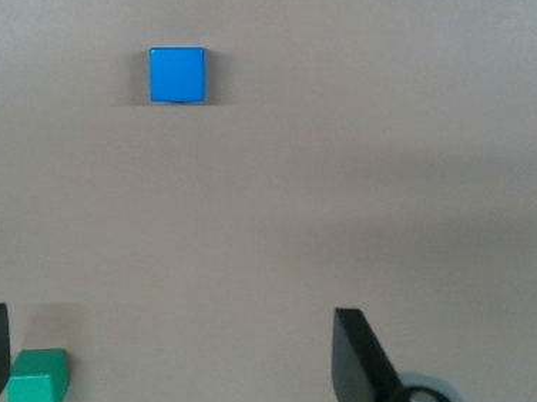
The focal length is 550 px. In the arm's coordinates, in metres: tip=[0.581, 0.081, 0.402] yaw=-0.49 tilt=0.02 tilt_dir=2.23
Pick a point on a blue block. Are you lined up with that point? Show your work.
Blue block: pixel (175, 67)
Going straight down, the gripper lands at: (207, 136)
Offset right in the picture ≈ -0.027 m
Offset up in the picture ≈ 0.072 m
Picture right, in the arm's axes = (cos(yaw), sin(yaw)) = (cos(-0.49), sin(-0.49)) = (0.882, -0.471)
Picture up, in the arm's axes = (-sin(yaw), cos(yaw)) = (0.471, 0.882)
Move = offset right × picture right + offset up × picture up = -0.027 × (0.882, -0.471) + 0.072 × (0.471, 0.882) = (0.010, 0.076) m
New position = tip + move = (0.581, 0.081) + (0.010, 0.076) = (0.591, 0.157) m
Distance to move = √(0.010² + 0.076²) = 0.077 m
Lined up (within 0.02 m)? 0.077 ≥ 0.02, so no
